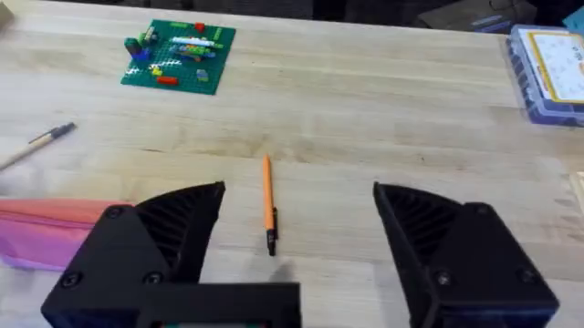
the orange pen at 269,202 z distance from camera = 18 in
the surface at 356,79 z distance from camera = 23 in
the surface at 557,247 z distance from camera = 17 in
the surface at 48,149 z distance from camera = 20 in
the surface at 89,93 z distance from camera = 22 in
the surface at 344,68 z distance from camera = 23 in
